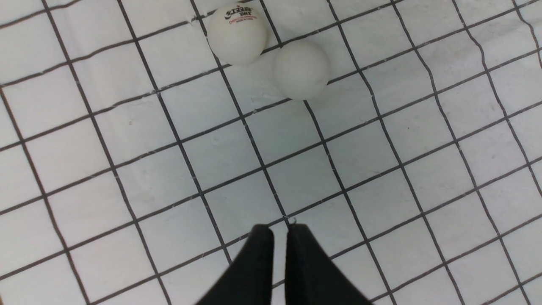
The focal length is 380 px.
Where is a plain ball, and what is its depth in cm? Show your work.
Pixel: (301, 69)
Opposite edges: (295, 40), (307, 99)
Size in the image = √((307 - 295)² + (99 - 40)²) = 60 px
True size ≈ 3.9 cm
Depth = focal length · true size / size in the image = 380 · 3.9 / 60 = 24.7 cm
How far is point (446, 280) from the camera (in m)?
0.28
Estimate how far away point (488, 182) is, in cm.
29.0
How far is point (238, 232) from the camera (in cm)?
26.4
